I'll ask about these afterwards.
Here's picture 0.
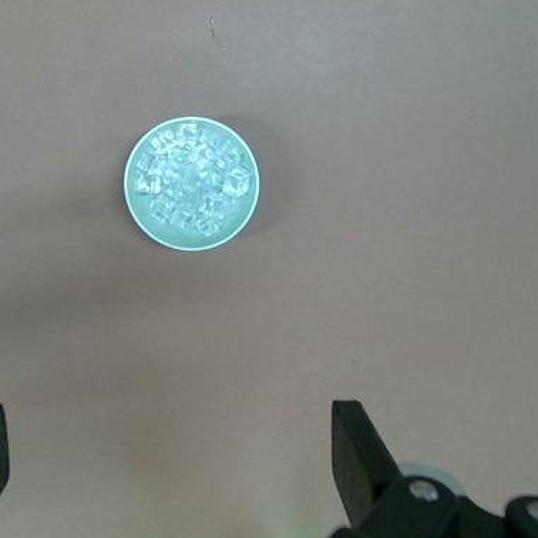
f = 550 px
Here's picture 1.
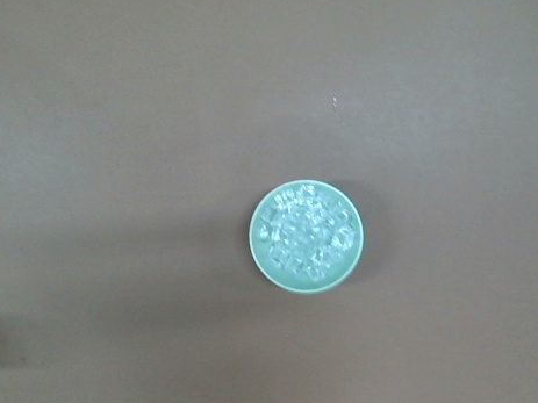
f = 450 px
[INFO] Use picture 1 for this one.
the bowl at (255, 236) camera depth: 0.539 meters
